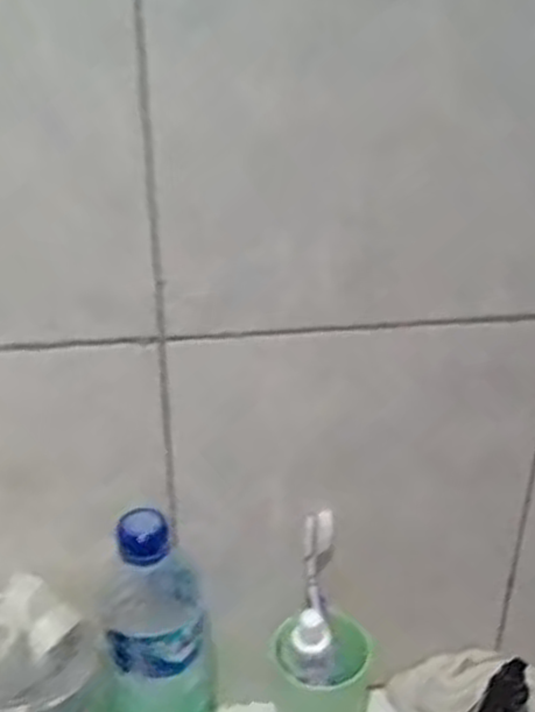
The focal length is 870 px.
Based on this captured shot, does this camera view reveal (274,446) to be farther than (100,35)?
Yes

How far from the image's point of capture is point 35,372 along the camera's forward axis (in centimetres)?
50.5

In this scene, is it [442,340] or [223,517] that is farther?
[223,517]

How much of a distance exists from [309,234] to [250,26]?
0.11 metres

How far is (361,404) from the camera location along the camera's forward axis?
0.56m

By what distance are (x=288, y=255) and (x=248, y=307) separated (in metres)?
0.04

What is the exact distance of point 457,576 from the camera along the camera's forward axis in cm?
63.7

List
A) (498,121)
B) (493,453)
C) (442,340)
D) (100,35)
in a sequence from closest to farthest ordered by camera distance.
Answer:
(100,35), (498,121), (442,340), (493,453)

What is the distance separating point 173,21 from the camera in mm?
421

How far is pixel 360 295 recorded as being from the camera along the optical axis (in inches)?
19.76

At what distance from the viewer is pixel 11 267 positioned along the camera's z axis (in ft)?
1.57

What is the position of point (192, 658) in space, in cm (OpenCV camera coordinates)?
(-4.8, 19.6, 55.1)

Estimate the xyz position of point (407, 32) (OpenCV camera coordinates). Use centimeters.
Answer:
(6.9, -15.9, 43.2)

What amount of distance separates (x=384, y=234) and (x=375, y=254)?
12 mm

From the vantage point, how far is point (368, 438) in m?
0.57

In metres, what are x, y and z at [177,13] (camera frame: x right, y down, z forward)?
(-0.042, -0.162, 0.419)

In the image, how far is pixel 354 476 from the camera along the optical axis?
23.13 inches

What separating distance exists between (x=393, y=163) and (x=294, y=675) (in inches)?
13.36

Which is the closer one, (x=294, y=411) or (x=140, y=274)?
(x=140, y=274)

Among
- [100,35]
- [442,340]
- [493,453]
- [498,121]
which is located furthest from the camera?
[493,453]

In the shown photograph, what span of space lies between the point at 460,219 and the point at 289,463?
195mm

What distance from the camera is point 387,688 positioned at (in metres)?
0.67

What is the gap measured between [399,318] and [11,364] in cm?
22.7
